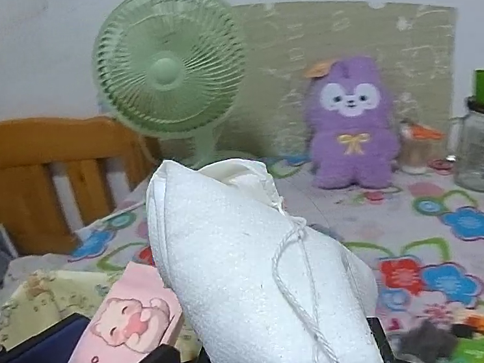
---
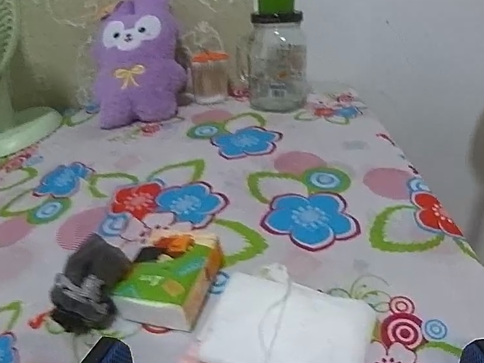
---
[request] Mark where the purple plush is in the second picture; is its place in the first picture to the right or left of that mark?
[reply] right
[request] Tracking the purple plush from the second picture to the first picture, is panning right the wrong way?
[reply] no
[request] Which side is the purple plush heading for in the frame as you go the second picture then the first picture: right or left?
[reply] right
